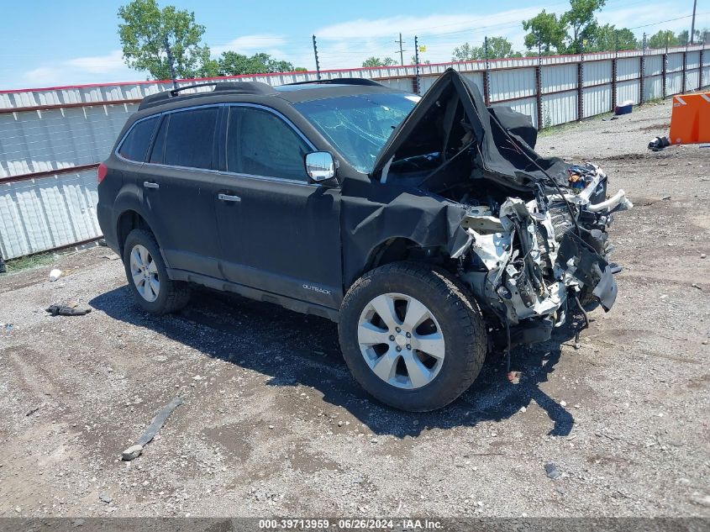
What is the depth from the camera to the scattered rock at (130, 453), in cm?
363.9
